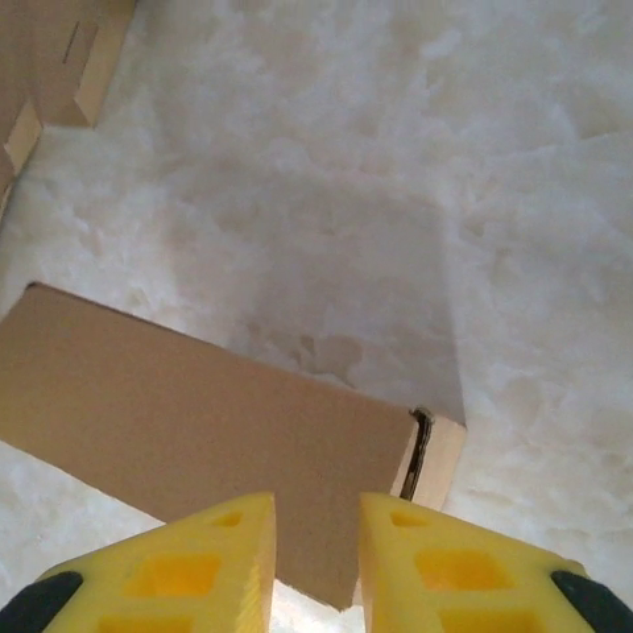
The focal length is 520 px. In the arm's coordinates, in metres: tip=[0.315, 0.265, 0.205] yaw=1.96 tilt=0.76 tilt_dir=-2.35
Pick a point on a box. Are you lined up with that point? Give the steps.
Box: at (195, 435)
Where the gripper would land, going straight down: (444, 472)
Gap right in the picture: about -0.051 m
Gap up in the picture: about 0.016 m
Picture right, in the arm's axes = (cos(yaw), sin(yaw)) = (cos(1.96), sin(1.96)) = (-0.379, 0.925)
Picture up, in the arm's axes = (-sin(yaw), cos(yaw)) = (-0.925, -0.379)
Move = gap right * picture right + gap up * picture up = -0.051 * (-0.379, 0.925) + 0.016 * (-0.925, -0.379) = (0.005, -0.053) m
Target = tip + move = (0.315, 0.265) + (0.005, -0.053) = (0.320, 0.212) m
Length of the move = sqrt(0.005^2 + (-0.053)^2) = 0.053 m
Lined up (within 0.02 m)? 0.053 >= 0.02, so no
